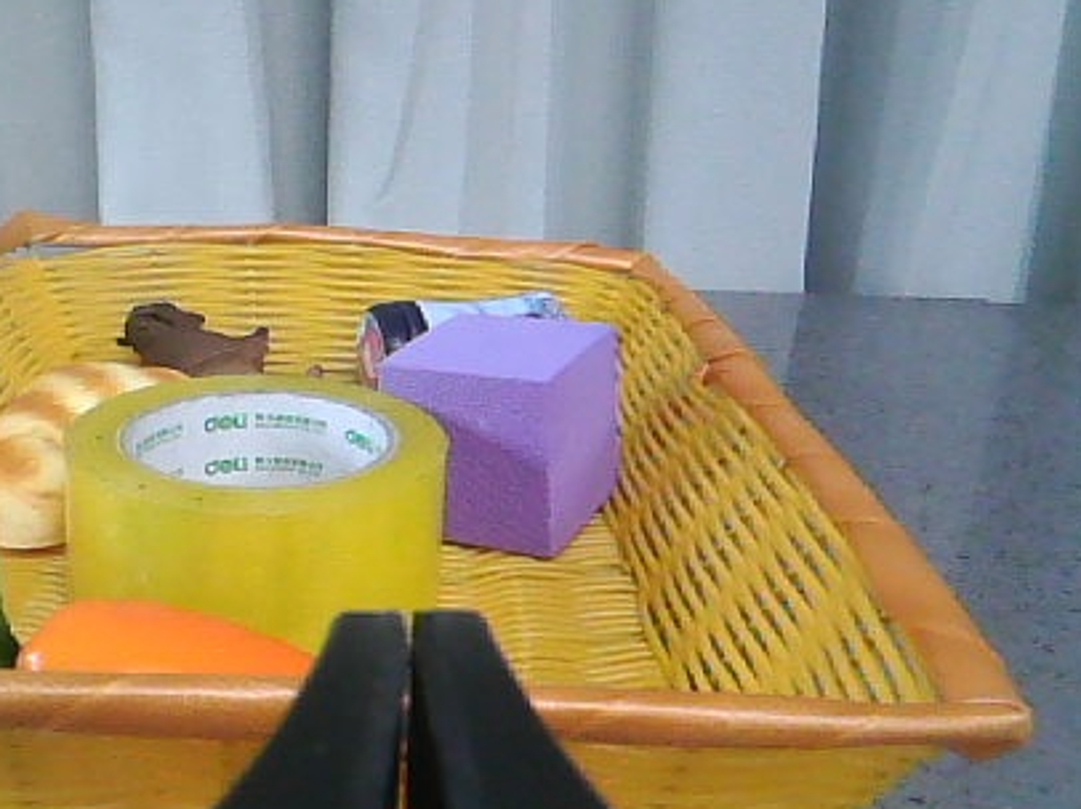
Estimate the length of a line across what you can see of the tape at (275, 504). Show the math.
Physical size: about 9.9 cm
Edge pixels: (69, 498), (441, 523)
Size in the image = sqrt((441 - 69)^2 + (523 - 498)^2) = 373 px
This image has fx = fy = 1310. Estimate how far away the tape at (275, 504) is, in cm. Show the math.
Depth = focal length * physical size / size in the image = 1310 * 9.9 / 373 = 34.8 cm
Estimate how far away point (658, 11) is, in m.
0.677
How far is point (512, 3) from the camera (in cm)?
67.1
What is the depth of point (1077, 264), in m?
0.754
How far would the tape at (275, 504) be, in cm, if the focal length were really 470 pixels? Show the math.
Depth = focal length * physical size / size in the image = 470 * 9.9 / 373 = 12.5 cm
